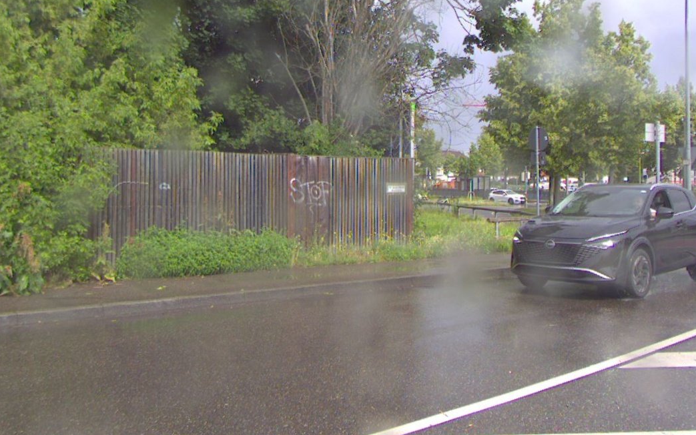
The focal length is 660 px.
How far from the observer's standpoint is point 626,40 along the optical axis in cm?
2986

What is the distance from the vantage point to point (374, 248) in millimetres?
13428

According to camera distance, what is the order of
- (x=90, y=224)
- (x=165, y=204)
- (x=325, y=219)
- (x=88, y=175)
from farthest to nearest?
(x=325, y=219), (x=165, y=204), (x=90, y=224), (x=88, y=175)

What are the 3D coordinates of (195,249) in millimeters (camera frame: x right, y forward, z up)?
(-2524, 10715, -500)

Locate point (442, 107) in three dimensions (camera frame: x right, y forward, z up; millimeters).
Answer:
(2298, 16108, 2593)

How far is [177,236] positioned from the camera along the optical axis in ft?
35.5

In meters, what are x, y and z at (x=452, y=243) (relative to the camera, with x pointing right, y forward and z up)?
(2.24, 14.54, -0.53)

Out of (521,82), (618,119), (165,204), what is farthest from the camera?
(521,82)

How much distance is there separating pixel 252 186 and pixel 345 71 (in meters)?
4.06

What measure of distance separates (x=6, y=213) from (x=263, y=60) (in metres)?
8.08

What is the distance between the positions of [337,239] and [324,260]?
1.07 m

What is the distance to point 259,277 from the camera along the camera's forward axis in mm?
11376

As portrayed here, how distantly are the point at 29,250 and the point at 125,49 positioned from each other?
197 inches

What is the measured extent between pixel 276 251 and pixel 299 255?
0.74 meters

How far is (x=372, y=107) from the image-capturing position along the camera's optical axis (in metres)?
15.0

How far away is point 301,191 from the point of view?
13.0 metres

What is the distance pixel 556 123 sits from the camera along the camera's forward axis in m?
32.2

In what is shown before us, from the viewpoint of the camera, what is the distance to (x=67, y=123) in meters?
9.75

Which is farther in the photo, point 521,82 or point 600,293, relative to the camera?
point 521,82

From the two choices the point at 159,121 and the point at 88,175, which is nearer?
the point at 88,175

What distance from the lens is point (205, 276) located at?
10.7 m

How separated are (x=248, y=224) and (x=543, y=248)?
520cm

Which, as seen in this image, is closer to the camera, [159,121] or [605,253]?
[605,253]
